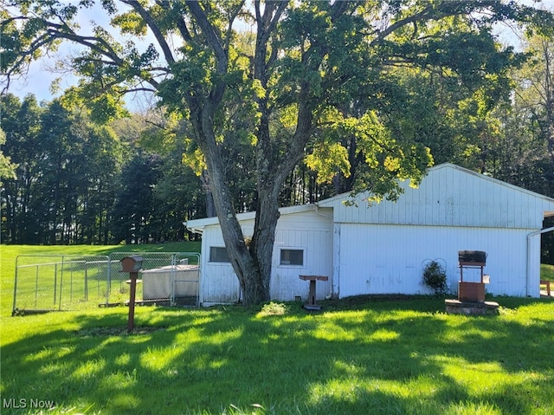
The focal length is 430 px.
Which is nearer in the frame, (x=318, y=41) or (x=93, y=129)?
(x=318, y=41)

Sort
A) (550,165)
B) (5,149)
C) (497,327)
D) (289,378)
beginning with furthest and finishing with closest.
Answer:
1. (5,149)
2. (550,165)
3. (497,327)
4. (289,378)

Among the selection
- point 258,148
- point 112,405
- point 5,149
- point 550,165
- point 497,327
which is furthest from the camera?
point 5,149

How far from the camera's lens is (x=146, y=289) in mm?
12891

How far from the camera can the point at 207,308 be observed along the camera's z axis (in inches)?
443

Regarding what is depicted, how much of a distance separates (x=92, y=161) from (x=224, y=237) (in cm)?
3418

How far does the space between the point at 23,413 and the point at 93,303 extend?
9.56 meters

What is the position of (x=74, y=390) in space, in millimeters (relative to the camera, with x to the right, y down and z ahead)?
(-1871, 1691, 3990)

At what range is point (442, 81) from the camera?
1057 cm

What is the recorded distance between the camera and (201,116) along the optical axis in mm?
10461

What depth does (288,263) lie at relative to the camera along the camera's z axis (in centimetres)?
1345

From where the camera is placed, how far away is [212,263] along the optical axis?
1323 cm

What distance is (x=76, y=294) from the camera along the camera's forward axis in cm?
1514

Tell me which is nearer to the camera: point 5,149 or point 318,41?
point 318,41

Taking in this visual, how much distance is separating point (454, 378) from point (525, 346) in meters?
2.66

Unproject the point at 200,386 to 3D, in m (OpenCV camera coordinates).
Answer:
(-0.72, 1.68, 4.03)

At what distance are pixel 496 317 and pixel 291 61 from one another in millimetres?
6730

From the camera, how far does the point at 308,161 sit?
14.7 m

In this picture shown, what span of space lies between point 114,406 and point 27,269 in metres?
21.2

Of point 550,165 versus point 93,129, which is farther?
point 93,129

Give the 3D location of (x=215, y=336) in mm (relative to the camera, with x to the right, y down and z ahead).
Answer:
(-897, 1895, 6332)

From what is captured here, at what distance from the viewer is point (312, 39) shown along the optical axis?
948cm

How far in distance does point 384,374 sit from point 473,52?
25.0 ft
